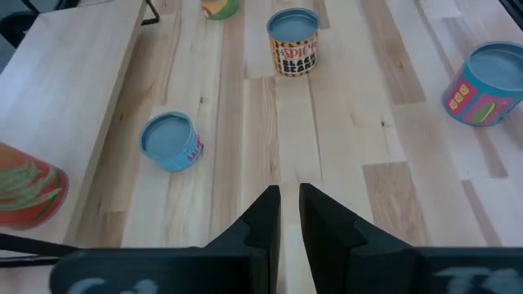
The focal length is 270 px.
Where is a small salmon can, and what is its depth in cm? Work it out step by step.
Location: (172, 145)
Endpoints: (155, 117), (185, 168)
Span in the image = √((185 - 155)² + (168 - 117)²) = 59 px
Actual span ≈ 7.3 cm
Distance from the camera = focal length · actual span / span in the image = 270 · 7.3 / 59 = 33.4 cm
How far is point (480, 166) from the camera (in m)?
0.268
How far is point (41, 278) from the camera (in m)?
0.277
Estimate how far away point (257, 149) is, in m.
0.316
